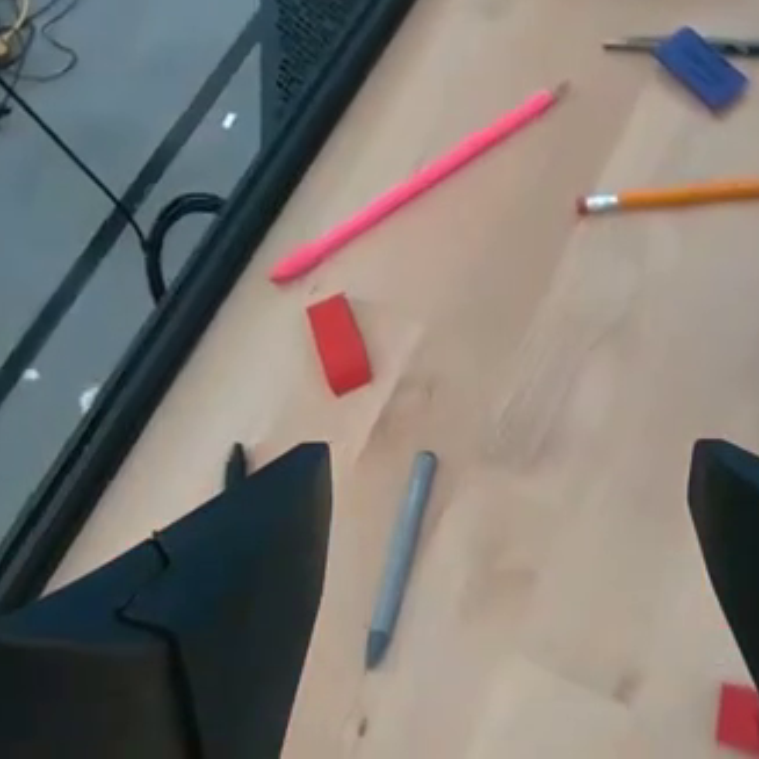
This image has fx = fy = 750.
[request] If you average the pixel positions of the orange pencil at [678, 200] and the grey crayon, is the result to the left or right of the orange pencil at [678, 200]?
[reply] left
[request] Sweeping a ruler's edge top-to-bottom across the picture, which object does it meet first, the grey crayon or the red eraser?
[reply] the red eraser
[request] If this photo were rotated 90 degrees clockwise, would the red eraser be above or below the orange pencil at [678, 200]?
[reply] above
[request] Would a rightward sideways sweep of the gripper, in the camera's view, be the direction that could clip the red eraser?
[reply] no
